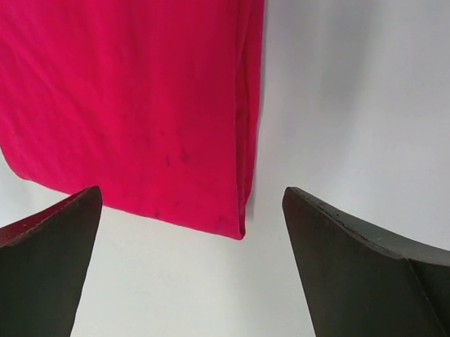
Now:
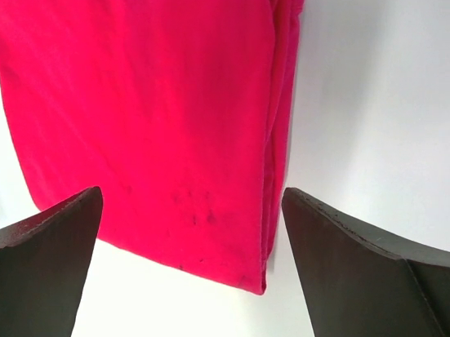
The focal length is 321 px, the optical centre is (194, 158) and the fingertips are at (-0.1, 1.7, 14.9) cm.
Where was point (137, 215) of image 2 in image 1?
[111, 162]
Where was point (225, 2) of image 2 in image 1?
out of view
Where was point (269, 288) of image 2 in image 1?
[248, 233]
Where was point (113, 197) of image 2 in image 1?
[86, 146]
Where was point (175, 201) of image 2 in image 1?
[147, 143]
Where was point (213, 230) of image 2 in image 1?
[187, 170]
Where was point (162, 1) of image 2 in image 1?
out of view
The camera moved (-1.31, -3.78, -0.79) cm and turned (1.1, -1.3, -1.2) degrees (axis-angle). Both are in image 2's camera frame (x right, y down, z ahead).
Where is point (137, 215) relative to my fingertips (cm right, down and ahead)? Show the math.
Match in image 1: (111, 162)
Lens distortion: small
Without the rotation = (111, 162) rotated by (-1.1, 1.3, 1.2) degrees = (119, 166)
Parallax in y = 166 - 215 = -49 px
Pixels from centre = 166 - 158 = 8 px
Depth = (focal length * move down - pixels from centre * move ahead) / parallax = (321 * (-3.78) - 8 * (-0.79)) / (-49) = (-1213.38 - (-6.32)) / (-49) = -1207.06 / (-49) = 24.6 cm
Right of the camera = (x - centre x) * depth / focal length = (137 - 194) * 24.6 / 321 = -4.4 cm
Down from the camera = (y - centre y) * depth / focal length = (215 - 158) * 24.6 / 321 = 4.4 cm
Offset = (right, down, depth) - fingertips = (-4.4, 4.4, 24.6) - (-0.1, 1.7, 14.9) = (-4.3, 2.7, 9.7) cm
Between the fingers? no
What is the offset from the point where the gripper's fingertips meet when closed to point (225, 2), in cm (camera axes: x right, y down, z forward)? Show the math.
Match in image 1: out of view, so can't triangulate
Estimated depth ≈ 16.6 cm
Right of the camera = (x - centre x) * depth / focal length = (225 - 194) * 16.6 / 321 = 1.6 cm
Down from the camera = (y - centre y) * depth / focal length = (2 - 158) * 16.6 / 321 = -8.1 cm
Offset = (right, down, depth) - fingertips = (1.6, -8.1, 16.6) - (-0.1, 1.7, 14.9) = (1.7, -9.8, 1.7) cm
Between the fingers? no
